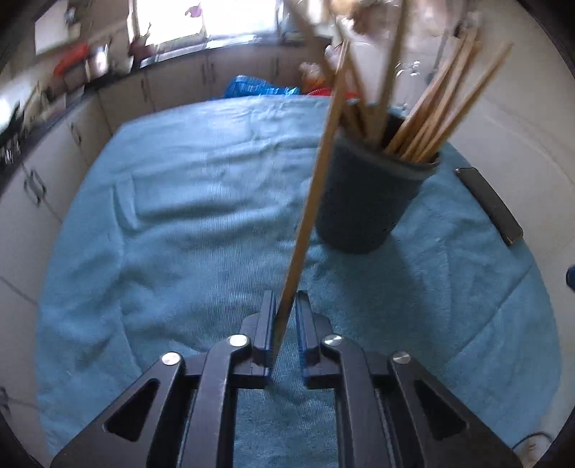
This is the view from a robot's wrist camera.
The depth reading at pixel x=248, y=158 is 25.4cm.
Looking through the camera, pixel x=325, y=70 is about 10.6cm away.
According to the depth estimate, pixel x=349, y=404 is 4.7cm from the camera.
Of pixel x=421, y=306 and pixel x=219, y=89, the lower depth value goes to pixel x=421, y=306.
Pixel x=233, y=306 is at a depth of 15.2cm.
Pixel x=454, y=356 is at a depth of 12.8cm.
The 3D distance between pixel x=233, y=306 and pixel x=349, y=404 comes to 11.9cm.
